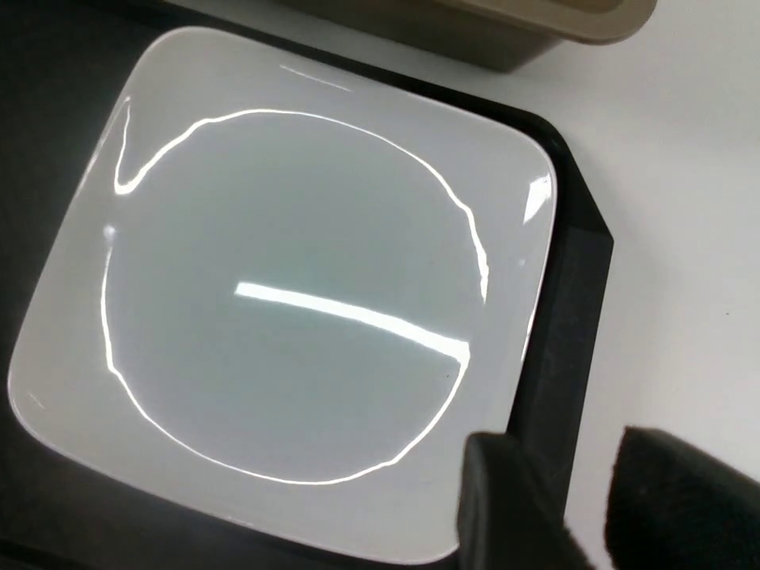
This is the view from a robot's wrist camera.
teleop here, will the large white plate seen at (269, 351) fit between the pads at 10 centimeters open? (yes/no)
Answer:
No
Estimate the distance between the camera and the large white plate seen at (269, 351). Give it in cm.
Answer:
36.3 centimeters
